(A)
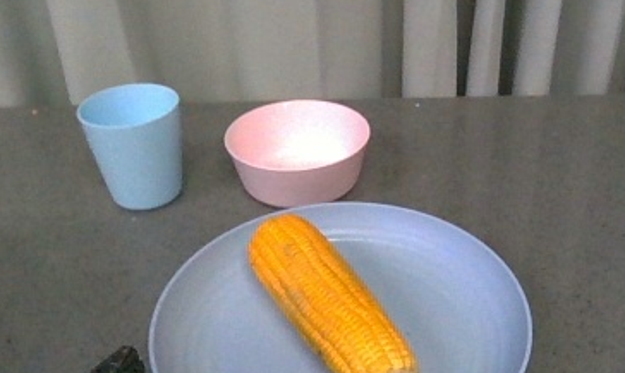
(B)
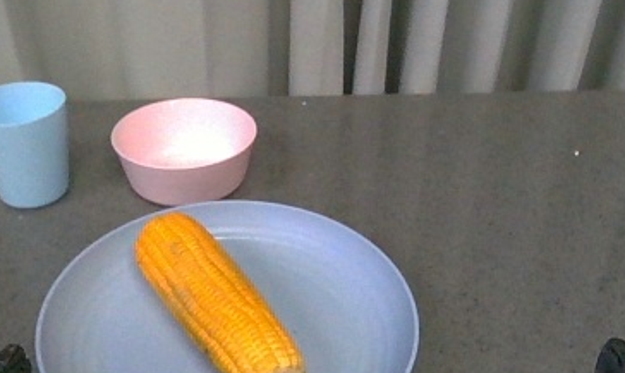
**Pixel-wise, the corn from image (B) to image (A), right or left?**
right

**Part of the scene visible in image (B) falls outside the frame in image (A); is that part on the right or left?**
right

